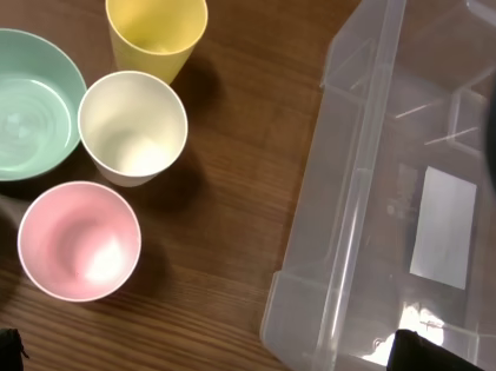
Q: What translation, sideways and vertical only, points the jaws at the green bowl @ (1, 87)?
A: 7.0 inches left, 1.0 inches up.
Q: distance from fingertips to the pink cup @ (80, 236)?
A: Approx. 9.7 inches.
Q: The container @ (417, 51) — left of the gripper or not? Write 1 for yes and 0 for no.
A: 0
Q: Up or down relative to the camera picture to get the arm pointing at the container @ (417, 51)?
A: Up.
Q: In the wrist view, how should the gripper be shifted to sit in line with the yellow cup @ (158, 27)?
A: 1.8 inches left, 2.8 inches up.
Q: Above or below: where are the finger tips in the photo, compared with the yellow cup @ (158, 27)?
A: Below.
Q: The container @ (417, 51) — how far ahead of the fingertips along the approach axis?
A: Approx. 14.7 inches.
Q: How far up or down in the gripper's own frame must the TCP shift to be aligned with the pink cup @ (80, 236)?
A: 3.4 inches down.
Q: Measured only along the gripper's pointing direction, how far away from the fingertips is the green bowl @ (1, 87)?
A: Approx. 10.6 inches.
